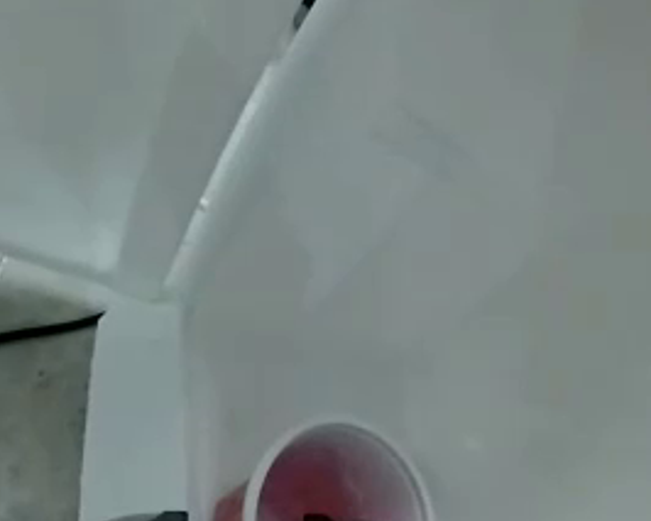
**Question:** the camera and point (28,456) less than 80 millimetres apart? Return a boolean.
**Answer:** false

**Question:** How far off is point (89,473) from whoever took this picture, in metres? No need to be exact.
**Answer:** about 0.16 metres

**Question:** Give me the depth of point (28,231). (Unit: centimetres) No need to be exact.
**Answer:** about 19 centimetres

